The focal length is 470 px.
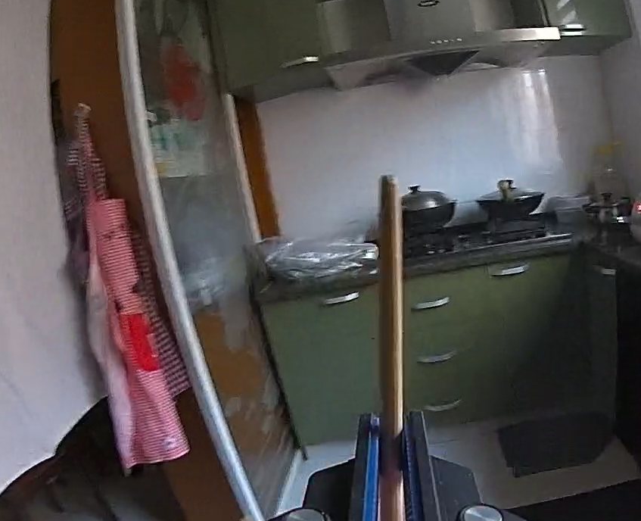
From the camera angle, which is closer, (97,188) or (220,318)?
(97,188)

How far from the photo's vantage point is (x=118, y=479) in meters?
2.052

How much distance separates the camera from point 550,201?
6.716ft

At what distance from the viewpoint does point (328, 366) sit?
6.024 feet

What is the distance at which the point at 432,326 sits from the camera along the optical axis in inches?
68.01

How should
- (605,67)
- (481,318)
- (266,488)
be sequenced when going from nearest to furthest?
(266,488)
(481,318)
(605,67)

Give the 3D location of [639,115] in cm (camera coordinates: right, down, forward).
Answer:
(136.5, -69.5, 164.1)

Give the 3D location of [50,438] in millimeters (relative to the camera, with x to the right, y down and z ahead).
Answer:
(-709, 420, 987)

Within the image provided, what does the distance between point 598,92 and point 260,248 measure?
1801 millimetres

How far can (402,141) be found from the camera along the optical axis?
2137 millimetres

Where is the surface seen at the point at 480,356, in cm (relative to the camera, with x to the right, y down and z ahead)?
(62.4, 36.9, 171.7)

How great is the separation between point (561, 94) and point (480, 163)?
567 mm

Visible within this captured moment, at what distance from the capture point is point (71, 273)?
126.9cm

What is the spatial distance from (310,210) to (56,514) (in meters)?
2.001

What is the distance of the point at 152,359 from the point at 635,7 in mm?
2253

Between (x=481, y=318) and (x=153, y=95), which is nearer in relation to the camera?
(x=153, y=95)

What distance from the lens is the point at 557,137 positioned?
2013mm

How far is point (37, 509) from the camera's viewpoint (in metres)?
1.857

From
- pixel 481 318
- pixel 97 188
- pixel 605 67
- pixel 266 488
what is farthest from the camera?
pixel 605 67

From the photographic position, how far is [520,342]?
65.88 inches

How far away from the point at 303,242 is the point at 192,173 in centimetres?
55.2

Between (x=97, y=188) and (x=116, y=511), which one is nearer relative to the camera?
(x=97, y=188)

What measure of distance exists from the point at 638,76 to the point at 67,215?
7.316 feet
